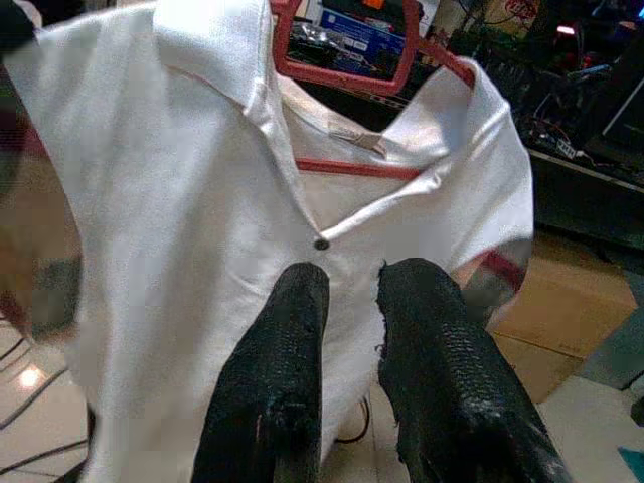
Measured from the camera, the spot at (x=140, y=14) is 20.8 centimeters away.
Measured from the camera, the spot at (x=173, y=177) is 25.2 centimeters away.
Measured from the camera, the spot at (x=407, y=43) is 25.7 centimeters away.
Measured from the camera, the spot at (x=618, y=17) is 95.3 centimeters away.
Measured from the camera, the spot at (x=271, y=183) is 26.0 centimeters away.
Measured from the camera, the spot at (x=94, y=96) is 22.4 centimeters away.
